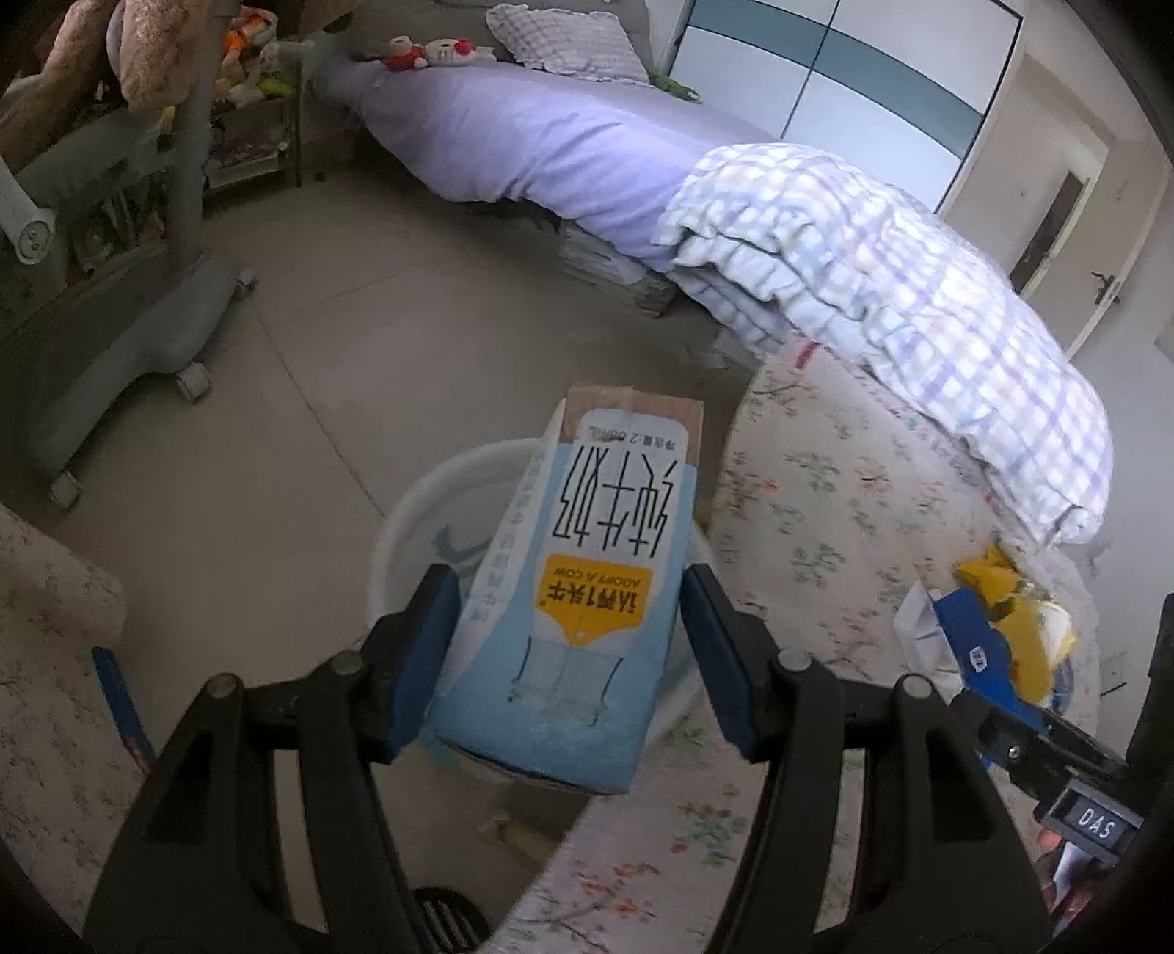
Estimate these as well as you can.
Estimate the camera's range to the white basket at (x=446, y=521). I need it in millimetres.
It's 276mm away.

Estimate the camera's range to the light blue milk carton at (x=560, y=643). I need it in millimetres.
It's 100mm away.

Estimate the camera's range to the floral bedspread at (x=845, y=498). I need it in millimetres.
It's 296mm away.

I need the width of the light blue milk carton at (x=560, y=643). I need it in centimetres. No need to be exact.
Roughly 5cm.

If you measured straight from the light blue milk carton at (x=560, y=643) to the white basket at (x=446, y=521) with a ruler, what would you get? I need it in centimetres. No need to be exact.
19cm

